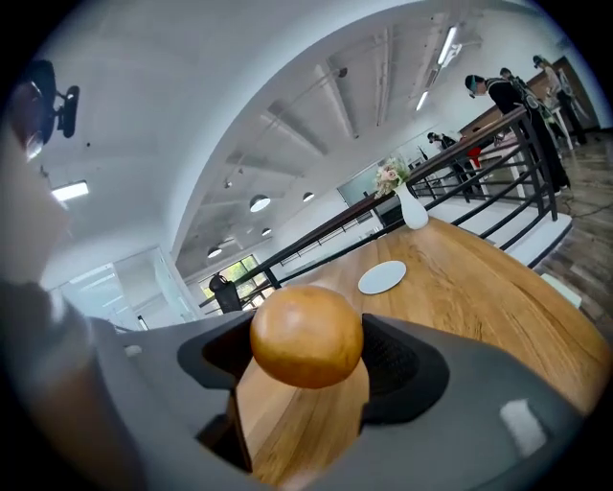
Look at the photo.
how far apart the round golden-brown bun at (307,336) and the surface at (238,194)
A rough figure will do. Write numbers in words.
seventeen feet

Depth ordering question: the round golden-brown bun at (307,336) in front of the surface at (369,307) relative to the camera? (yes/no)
yes

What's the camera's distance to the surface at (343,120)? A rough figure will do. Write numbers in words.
twelve feet

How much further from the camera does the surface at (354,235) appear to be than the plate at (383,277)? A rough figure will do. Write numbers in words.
eighteen feet

